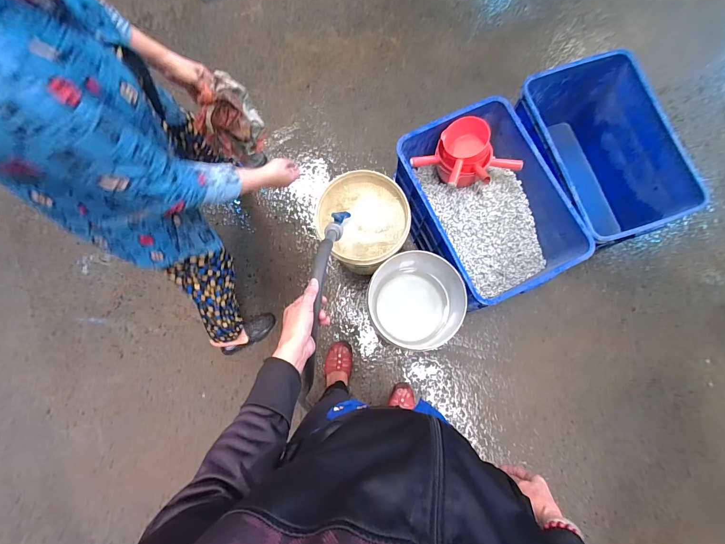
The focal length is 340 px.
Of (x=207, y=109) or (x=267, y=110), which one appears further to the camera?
(x=267, y=110)

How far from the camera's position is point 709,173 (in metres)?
1.360

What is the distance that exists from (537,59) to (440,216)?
99.2cm

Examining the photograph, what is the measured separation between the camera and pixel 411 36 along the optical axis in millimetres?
1678

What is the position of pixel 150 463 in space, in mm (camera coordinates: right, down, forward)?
(-821, 748, 1346)

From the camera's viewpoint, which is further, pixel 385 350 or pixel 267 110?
pixel 267 110

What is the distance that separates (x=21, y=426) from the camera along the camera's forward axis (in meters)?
1.387

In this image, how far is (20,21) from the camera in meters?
0.407

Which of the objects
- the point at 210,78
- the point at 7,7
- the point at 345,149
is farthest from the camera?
the point at 345,149

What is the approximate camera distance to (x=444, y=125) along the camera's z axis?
1138mm

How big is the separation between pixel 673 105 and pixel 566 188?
953mm

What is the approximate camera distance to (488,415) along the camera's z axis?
1303mm

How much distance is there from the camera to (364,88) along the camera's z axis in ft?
5.322

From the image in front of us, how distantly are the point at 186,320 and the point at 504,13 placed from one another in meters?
2.042

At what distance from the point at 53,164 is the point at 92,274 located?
132.2 cm

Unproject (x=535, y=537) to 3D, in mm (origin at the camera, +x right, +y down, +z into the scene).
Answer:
(128, 196, 242)

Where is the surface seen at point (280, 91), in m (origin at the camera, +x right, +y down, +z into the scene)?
(-0.387, -0.853, 1.661)

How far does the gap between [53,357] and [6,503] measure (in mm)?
554

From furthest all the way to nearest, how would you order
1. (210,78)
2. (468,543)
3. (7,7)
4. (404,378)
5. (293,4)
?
1. (293,4)
2. (404,378)
3. (210,78)
4. (7,7)
5. (468,543)

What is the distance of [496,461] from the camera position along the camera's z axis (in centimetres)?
127.4

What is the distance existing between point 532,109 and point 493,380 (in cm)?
99.1

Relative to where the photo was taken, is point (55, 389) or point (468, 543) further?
point (55, 389)

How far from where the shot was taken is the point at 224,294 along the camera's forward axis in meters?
1.119
